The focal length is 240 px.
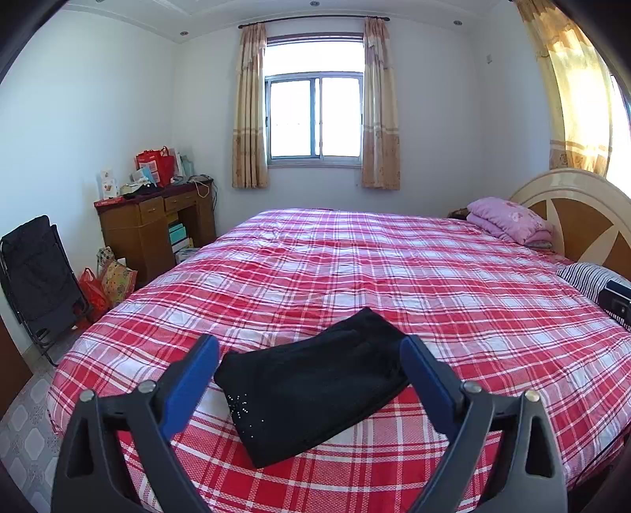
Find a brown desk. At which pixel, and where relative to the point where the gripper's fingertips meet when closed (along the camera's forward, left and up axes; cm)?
[153,225], offset (142.7, 118.2, 37.3)

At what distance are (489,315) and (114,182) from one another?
2354 mm

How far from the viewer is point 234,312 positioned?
488 millimetres

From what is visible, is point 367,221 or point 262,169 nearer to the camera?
point 367,221

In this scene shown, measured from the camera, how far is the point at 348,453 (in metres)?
0.226

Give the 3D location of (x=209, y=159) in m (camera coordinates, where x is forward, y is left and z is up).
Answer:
(2.303, 1.086, 1.204)

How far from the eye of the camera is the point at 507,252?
0.852m

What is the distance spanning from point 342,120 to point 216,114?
53.34 inches

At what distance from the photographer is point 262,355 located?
0.325 meters

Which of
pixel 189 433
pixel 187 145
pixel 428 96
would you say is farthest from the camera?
pixel 187 145

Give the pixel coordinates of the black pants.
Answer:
(311, 395)

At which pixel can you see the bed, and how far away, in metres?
(394, 276), 0.662 metres

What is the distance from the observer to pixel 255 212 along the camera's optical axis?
96.83 inches

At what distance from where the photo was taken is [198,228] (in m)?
2.209

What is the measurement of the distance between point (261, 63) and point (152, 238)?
1.986 m

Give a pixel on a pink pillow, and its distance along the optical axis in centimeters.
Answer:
[508, 218], 100.8 centimeters

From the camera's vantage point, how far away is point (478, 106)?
1.615m

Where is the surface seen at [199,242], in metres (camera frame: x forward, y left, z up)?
(2.268, 1.102, 0.272)

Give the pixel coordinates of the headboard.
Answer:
(584,213)

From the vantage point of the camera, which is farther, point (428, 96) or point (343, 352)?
point (428, 96)

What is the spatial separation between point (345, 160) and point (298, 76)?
1.048m

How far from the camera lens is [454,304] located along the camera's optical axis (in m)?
0.513
